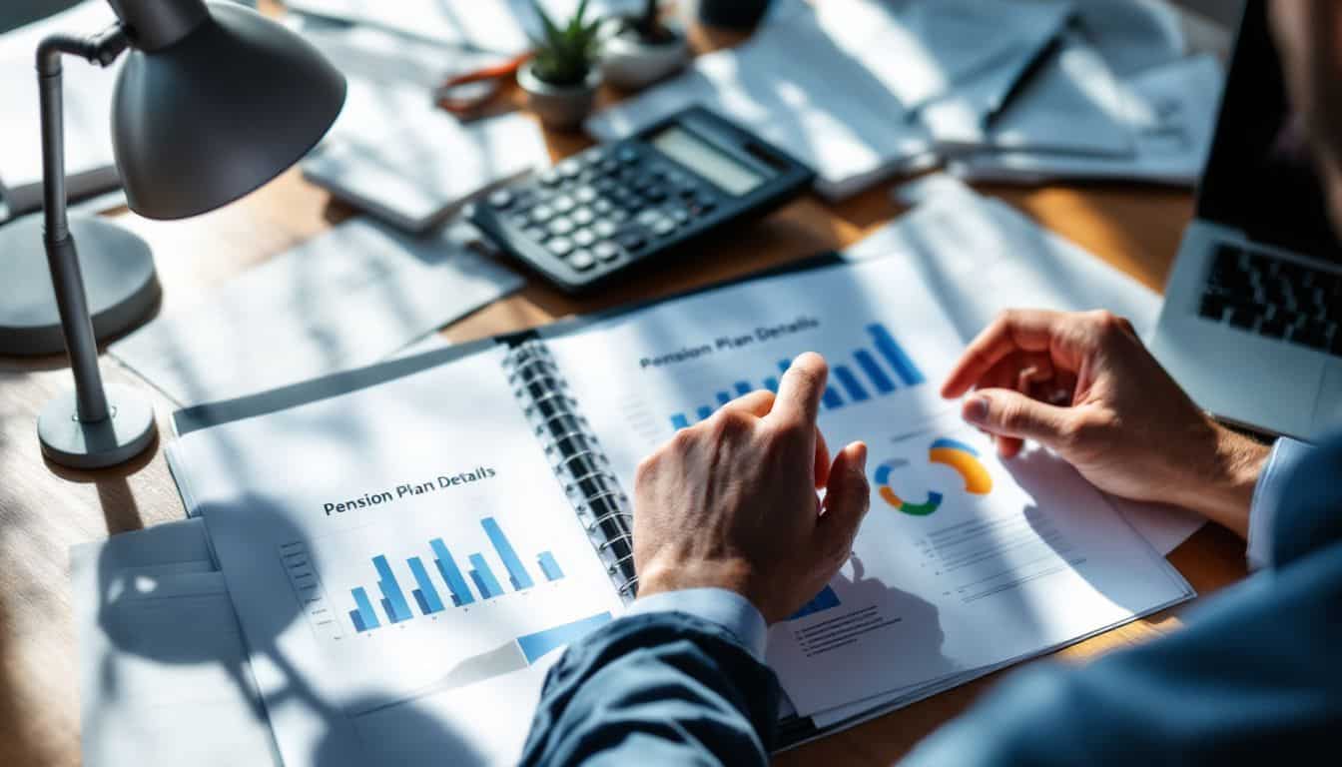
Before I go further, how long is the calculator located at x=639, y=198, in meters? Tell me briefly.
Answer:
Somewhere around 0.20 m.
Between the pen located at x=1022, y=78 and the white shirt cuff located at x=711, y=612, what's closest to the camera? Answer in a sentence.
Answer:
The white shirt cuff is closest.
